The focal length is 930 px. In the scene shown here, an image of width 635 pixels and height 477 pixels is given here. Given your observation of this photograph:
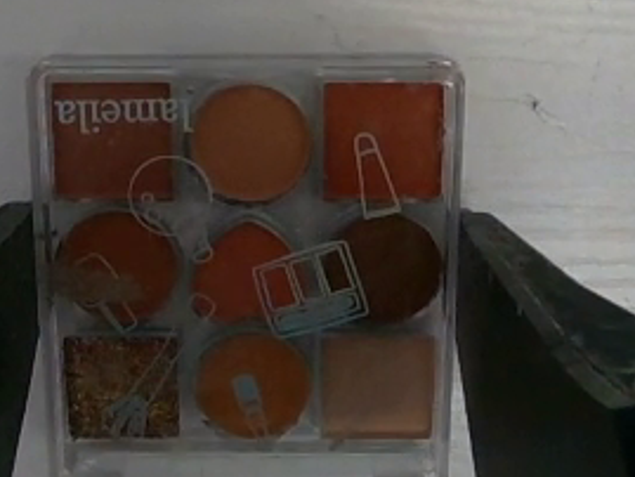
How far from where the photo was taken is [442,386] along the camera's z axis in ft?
0.506

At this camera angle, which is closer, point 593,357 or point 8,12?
point 593,357

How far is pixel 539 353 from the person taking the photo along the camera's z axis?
0.096m

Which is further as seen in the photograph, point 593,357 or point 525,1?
point 525,1

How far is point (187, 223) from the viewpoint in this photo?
141mm

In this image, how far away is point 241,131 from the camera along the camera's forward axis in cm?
13.8

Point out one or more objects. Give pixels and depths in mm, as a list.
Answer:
- eyeshadow palette (249, 178): 140 mm

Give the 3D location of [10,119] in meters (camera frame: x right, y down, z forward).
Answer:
(-0.048, -0.019, 0.142)

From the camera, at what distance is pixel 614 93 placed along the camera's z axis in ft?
0.488

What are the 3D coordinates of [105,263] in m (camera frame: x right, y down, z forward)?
(-0.033, 0.004, 0.142)

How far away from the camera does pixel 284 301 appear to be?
0.145 meters

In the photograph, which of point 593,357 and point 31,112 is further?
point 31,112

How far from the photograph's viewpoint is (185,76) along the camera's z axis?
0.137 metres

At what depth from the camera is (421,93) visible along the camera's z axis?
0.138 m

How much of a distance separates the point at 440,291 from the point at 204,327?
37 mm

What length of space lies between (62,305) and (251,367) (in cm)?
3.1

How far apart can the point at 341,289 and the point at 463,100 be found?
0.116ft

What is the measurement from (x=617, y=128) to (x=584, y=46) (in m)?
0.015
